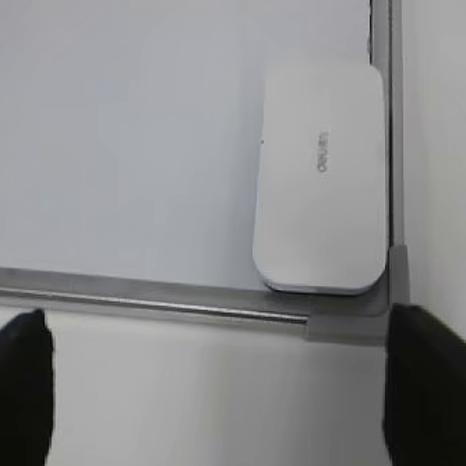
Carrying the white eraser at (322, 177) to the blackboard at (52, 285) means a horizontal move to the left in the frame.
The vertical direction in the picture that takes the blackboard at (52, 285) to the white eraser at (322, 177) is up.
